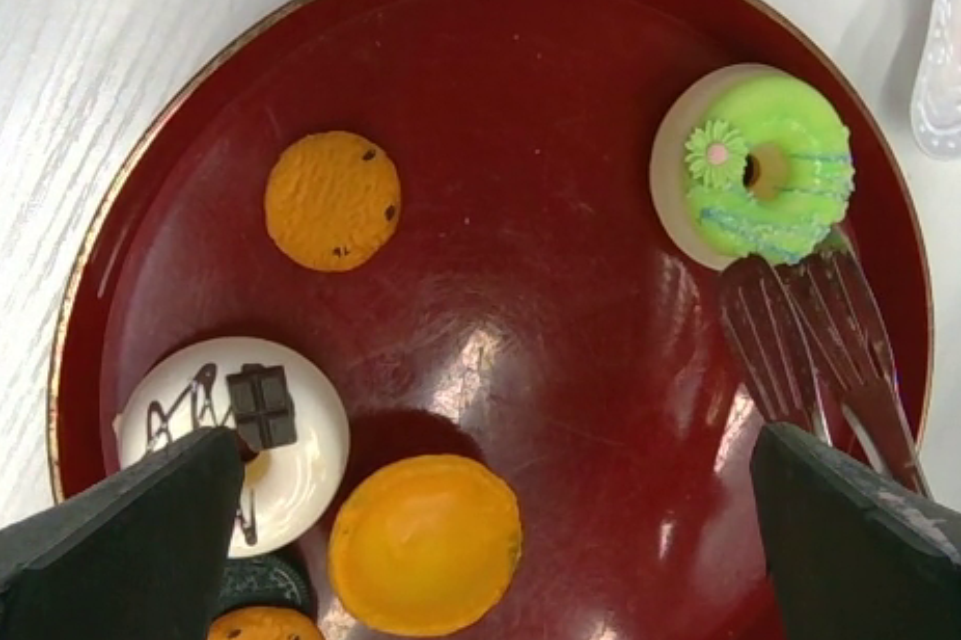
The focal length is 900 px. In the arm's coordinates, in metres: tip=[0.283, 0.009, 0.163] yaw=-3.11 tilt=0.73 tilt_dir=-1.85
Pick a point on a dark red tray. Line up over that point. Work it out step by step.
Dark red tray: at (513, 345)
Going straight down, the gripper lands at: (373, 300)
Error right in the image ≈ 0.048 m
Error up in the image ≈ -0.019 m
Image right, in the arm's axes = (cos(yaw), sin(yaw)) = (cos(-3.11), sin(-3.11)) = (-1.000, -0.032)
Image up, in the arm's axes = (-sin(yaw), cos(yaw)) = (0.032, -1.000)
Move = error right · image right + error up · image up = 0.048 · (-1.000, -0.032) + (-0.019) · (0.032, -1.000) = (-0.049, 0.017) m
Target = tip + move = (0.283, 0.009) + (-0.049, 0.017) = (0.234, 0.026) m
Length of the move = √((-0.049)² + 0.017²) = 0.052 m
Already lined up (within 0.02 m)? 0.052 ≥ 0.02, so no
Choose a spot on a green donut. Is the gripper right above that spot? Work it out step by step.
Green donut: at (769, 134)
Going straight down, the gripper lands at: (373, 300)
Error right in the image ≈ 0.125 m
Error up in the image ≈ 0.052 m
Image right, in the arm's axes = (cos(yaw), sin(yaw)) = (cos(-3.11), sin(-3.11)) = (-1.000, -0.032)
Image up, in the arm's axes = (-sin(yaw), cos(yaw)) = (0.032, -1.000)
Move = error right · image right + error up · image up = 0.125 · (-1.000, -0.032) + 0.052 · (0.032, -1.000) = (-0.123, -0.056) m
Target = tip + move = (0.283, 0.009) + (-0.123, -0.056) = (0.160, -0.047) m
Length of the move = √((-0.123)² + (-0.056)²) = 0.135 m
Lined up (within 0.02 m)? 0.135 ≥ 0.02, so no
